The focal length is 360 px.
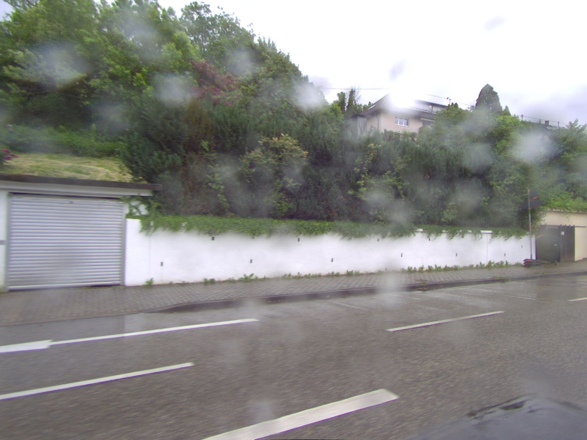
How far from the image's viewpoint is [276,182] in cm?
1149

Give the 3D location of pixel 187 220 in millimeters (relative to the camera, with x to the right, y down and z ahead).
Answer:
(-2885, 20, 10011)

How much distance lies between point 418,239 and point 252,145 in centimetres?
750

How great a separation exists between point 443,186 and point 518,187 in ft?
15.3

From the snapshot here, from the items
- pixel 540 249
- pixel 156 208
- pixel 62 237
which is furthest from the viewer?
pixel 540 249

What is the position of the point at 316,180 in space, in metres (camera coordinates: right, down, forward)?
(0.79, -1.28, 12.34)

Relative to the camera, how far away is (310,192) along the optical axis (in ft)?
40.0

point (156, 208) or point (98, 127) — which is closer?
point (156, 208)

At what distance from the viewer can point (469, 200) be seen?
15.7m

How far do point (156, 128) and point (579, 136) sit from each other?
1242 inches

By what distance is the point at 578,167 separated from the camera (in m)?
26.7

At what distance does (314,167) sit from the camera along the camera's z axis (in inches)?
485

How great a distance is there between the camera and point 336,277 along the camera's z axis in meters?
12.3

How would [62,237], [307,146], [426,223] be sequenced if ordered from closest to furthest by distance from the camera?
[62,237] → [307,146] → [426,223]

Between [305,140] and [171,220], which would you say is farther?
[305,140]

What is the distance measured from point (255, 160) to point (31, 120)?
19776 mm

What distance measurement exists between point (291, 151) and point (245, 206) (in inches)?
87.6

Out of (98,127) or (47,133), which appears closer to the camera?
(47,133)

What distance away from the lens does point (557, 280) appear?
11.7m

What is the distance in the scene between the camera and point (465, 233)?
15377 mm

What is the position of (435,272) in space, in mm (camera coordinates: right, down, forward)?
(5005, 1792, 12500)

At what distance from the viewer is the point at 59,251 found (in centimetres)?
890

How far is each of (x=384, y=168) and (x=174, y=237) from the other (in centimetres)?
801
